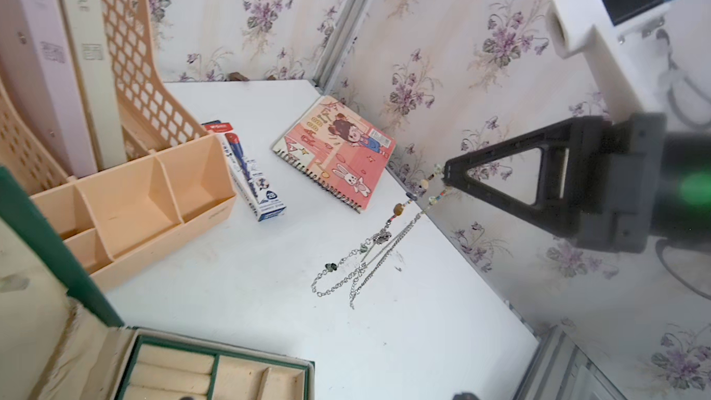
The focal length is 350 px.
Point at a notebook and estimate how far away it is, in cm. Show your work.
Pixel: (333, 145)
Opposite edges: (298, 121), (379, 178)
Span in the image = sqrt((379 - 298)^2 + (178 - 121)^2) = 99 px
Physical span: about 19.2 cm
Distance from the camera = focal length * physical span / span in the image = 350 * 19.2 / 99 = 67.9 cm
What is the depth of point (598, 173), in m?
0.181
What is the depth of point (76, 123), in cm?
28.6
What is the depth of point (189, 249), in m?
0.427
